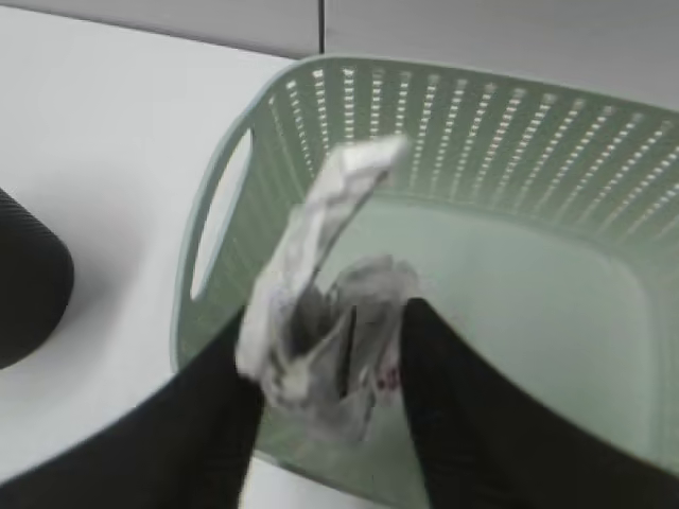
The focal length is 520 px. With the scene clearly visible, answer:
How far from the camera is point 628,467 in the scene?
0.205 feet

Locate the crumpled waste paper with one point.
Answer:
(318, 318)

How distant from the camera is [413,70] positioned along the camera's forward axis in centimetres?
20.2

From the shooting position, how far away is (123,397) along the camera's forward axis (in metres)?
0.214

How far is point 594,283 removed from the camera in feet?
0.801

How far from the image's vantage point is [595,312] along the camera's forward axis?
0.238m

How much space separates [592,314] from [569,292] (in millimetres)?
14

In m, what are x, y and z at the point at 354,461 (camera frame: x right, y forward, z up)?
(0.005, 0.209, -0.091)

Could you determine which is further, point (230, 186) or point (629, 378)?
point (230, 186)

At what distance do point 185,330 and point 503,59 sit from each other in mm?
210

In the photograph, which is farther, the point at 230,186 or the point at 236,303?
the point at 230,186

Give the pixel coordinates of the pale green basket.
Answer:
(228,190)

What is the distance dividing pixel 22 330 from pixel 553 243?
9.25 inches

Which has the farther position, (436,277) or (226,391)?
(436,277)

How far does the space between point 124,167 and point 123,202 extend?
2.1 cm

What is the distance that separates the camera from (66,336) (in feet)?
0.737

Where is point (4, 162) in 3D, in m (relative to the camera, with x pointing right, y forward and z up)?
(-0.177, 0.276, 0.038)

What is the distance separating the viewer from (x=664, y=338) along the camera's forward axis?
22.8 cm

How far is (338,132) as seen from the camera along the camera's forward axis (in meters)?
0.238
